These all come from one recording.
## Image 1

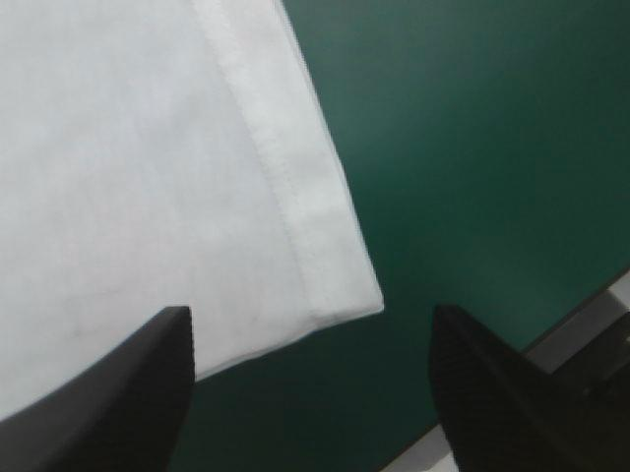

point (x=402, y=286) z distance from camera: 17.3 cm
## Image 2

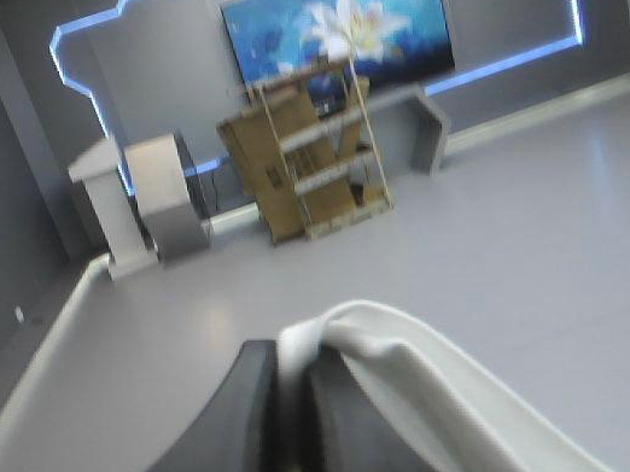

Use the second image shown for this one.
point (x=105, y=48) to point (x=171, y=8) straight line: 65.8 cm
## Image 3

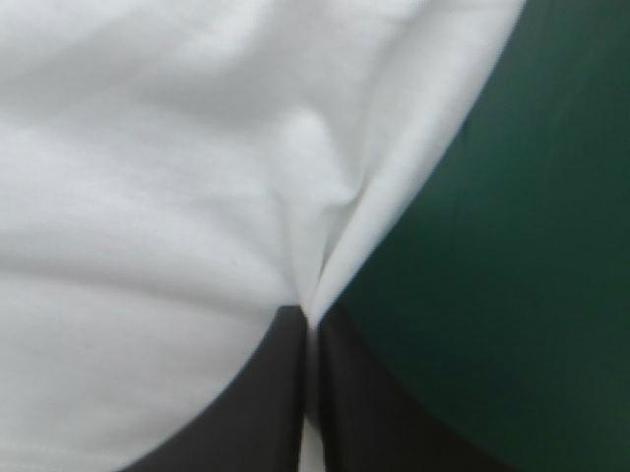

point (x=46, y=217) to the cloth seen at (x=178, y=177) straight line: 3.3 cm
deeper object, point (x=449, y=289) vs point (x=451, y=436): point (x=449, y=289)
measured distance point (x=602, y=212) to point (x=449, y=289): 4.1 cm
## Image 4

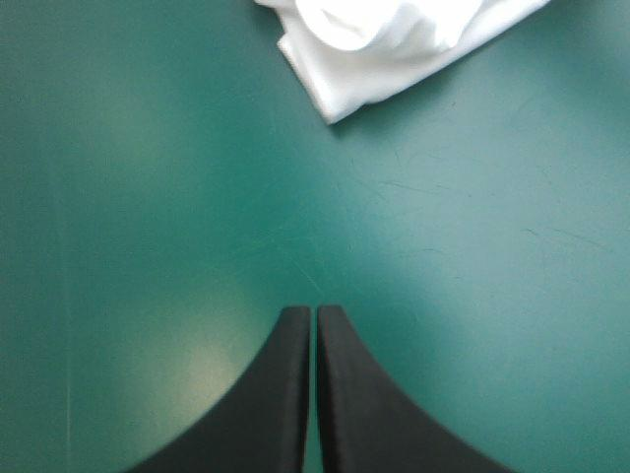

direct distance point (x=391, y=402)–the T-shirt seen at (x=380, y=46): 29.1 cm
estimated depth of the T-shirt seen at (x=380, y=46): 32.8 cm
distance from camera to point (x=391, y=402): 7.6 cm
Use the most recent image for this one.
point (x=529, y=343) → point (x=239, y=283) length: 18.6 cm
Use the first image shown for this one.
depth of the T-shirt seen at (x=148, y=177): 15.4 cm
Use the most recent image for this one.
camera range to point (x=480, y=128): 31.5 cm
